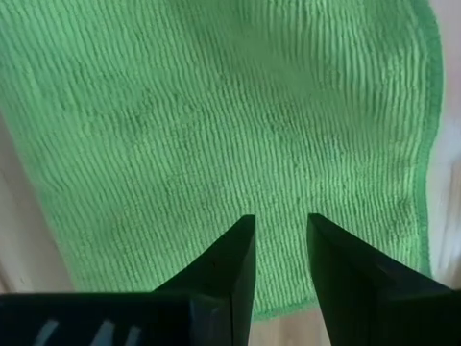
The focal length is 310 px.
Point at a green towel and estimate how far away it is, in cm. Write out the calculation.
Location: (202, 111)
Endpoints: (22, 159), (427, 159)
Apparent size = 427 - 22 = 405 px
Actual size ≈ 16.6 cm
Depth = focal length × actual size / apparent size = 310 × 16.6 / 405 = 12.7 cm
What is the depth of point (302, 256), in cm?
14.1
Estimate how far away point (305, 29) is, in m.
0.116
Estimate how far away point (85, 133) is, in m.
0.109
